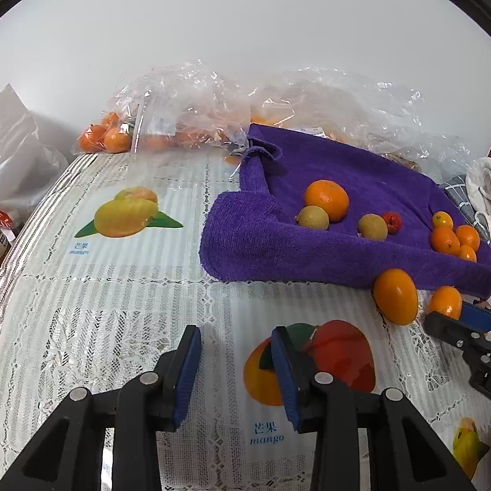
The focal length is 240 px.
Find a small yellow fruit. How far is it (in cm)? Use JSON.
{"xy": [312, 216], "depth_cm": 17.2}
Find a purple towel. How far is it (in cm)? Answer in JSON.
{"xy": [251, 239], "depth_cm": 13.6}
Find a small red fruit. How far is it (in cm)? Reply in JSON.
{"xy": [392, 219], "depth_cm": 19.7}
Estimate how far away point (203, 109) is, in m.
0.236
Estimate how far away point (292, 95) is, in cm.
27.7
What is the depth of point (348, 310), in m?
0.150
